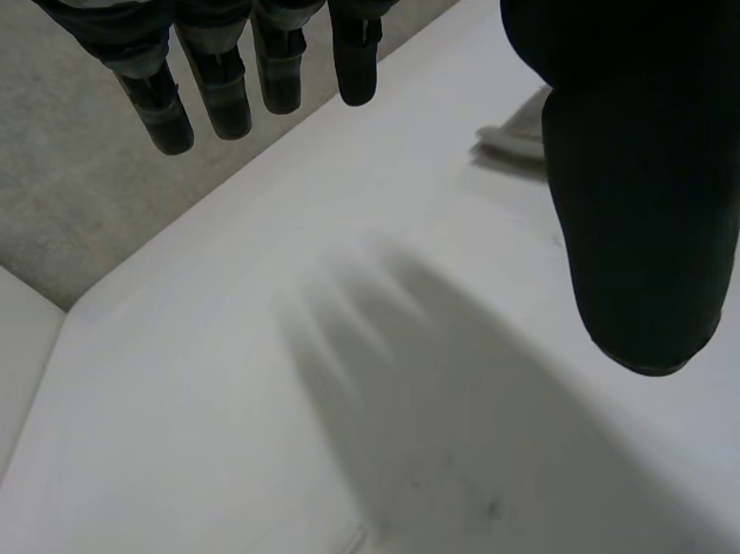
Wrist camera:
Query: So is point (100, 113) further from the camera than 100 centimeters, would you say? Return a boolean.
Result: false
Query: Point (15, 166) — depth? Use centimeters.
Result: 55.7 centimeters
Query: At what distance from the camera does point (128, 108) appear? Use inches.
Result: 22.7 inches
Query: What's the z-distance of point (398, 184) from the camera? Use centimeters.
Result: 38.4 centimeters
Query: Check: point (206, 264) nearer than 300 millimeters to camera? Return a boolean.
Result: false
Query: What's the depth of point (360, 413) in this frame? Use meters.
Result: 0.228 meters
